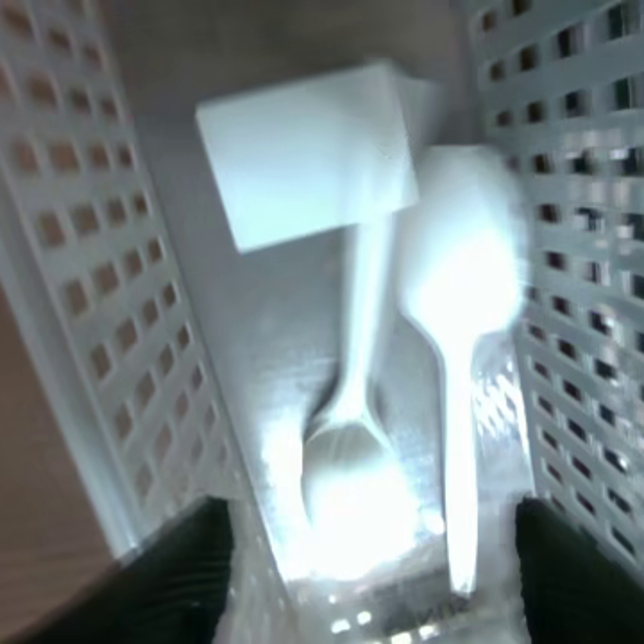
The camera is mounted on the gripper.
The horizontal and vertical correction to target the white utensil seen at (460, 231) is 1.2 inches to the right and 0.6 inches up.
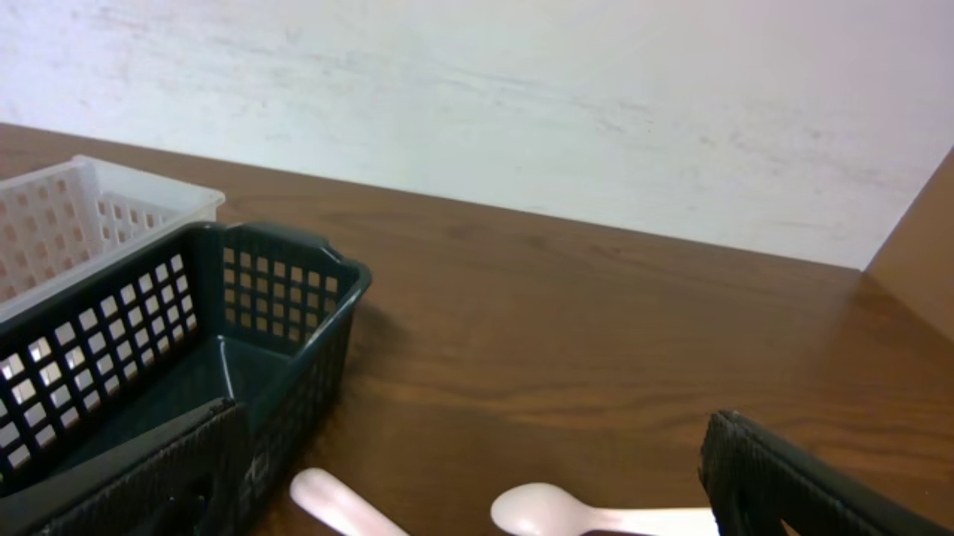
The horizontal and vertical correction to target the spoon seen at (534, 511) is 1.3 inches to the right and 6.3 inches down.
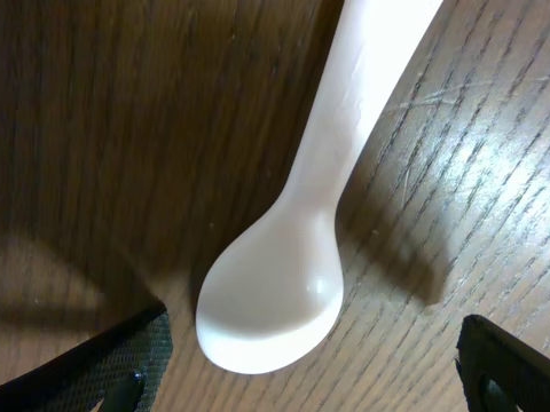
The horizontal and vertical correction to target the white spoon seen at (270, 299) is 0.4 inches to the left and 0.6 inches up.
